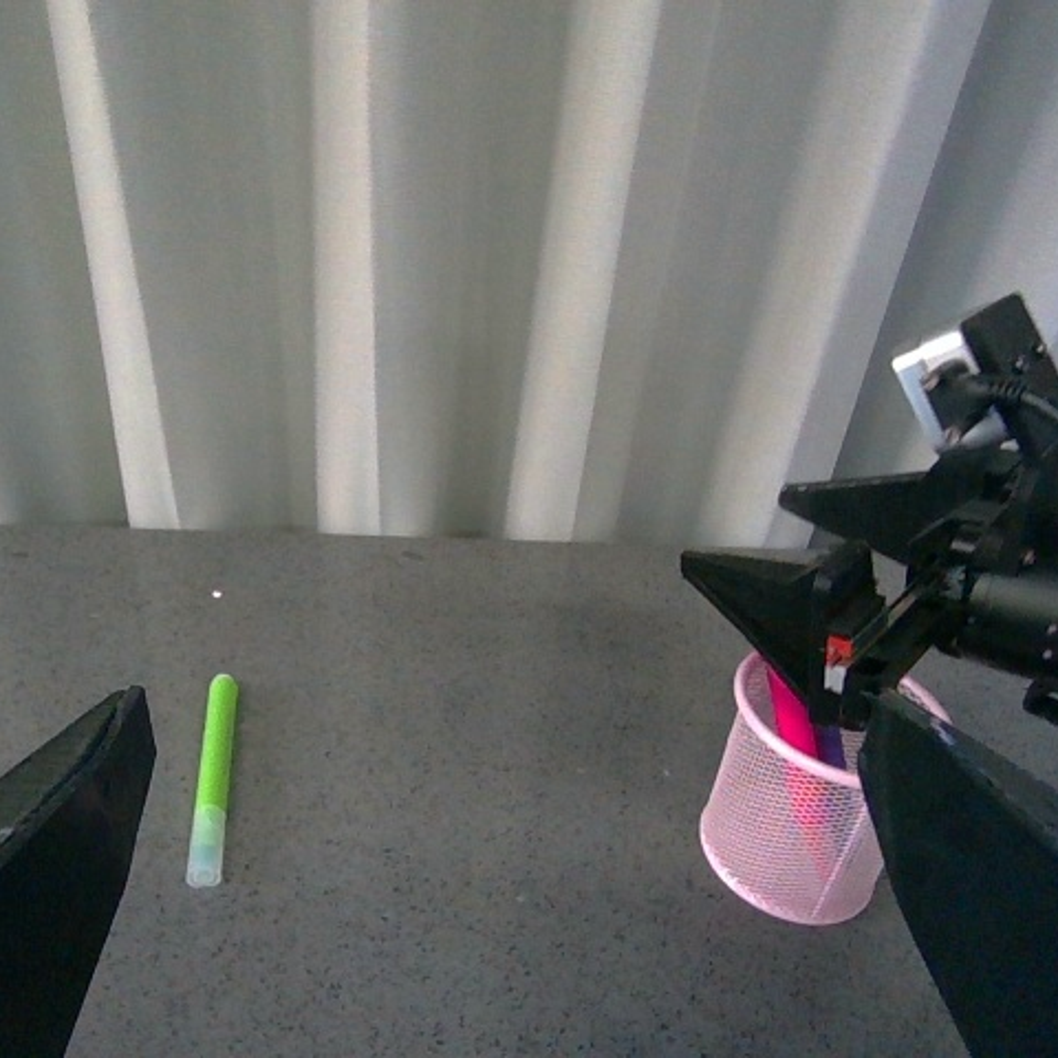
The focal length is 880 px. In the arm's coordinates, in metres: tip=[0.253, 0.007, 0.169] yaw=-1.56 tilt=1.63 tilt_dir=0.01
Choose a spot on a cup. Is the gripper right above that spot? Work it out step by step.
Cup: pixel (794, 834)
Going straight down, the gripper lands: below the image
Error right in the image ≈ 0.157 m
Error up in the image ≈ 0.194 m
Image right, in the arm's axes = (cos(yaw), sin(yaw)) = (cos(-1.56), sin(-1.56)) = (0.011, -1.000)
Image up, in the arm's axes = (-sin(yaw), cos(yaw)) = (1.000, 0.011)
Move = error right × image right + error up × image up = 0.157 × (0.011, -1.000) + 0.194 × (1.000, 0.011) = (0.196, -0.155) m
New position = tip + move = (0.253, 0.007) + (0.196, -0.155) = (0.449, -0.148) m
Length of the move = √(0.196² + (-0.155)²) = 0.250 m
Lined up (within 0.02 m)? 0.250 ≥ 0.02, so no
